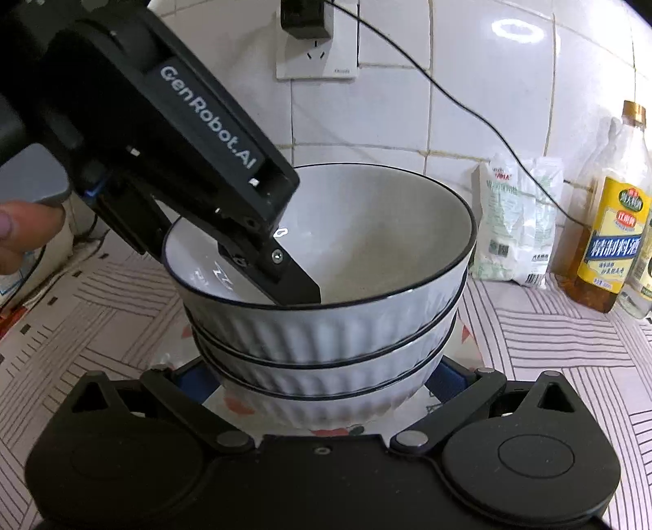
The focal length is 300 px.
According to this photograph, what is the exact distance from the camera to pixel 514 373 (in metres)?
0.209

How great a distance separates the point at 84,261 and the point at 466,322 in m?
0.494

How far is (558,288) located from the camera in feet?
0.996

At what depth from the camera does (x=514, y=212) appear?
10.74 inches

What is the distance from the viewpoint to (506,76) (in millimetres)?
229

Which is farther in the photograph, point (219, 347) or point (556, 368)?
point (556, 368)

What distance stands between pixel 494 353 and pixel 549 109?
0.924 feet

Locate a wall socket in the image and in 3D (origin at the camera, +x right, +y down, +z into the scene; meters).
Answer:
(318,45), at (-0.004, -0.249, 0.249)

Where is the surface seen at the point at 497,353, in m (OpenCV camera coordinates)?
(0.151, 0.061, 0.229)

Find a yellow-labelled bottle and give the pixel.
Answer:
(611, 228)

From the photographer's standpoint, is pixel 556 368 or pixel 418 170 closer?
pixel 556 368

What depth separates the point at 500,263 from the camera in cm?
30.1

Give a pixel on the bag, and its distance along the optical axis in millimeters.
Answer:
(514,220), 275 millimeters

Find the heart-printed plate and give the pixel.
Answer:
(334, 430)

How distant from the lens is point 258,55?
0.269 m

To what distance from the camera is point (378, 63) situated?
0.256 metres

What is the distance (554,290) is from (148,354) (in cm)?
44.9

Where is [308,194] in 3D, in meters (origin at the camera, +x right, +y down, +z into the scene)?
(-0.008, -0.048, 0.163)

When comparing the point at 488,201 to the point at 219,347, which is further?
the point at 488,201

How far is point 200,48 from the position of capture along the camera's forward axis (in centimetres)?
26.6

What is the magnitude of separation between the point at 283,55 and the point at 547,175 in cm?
32.2
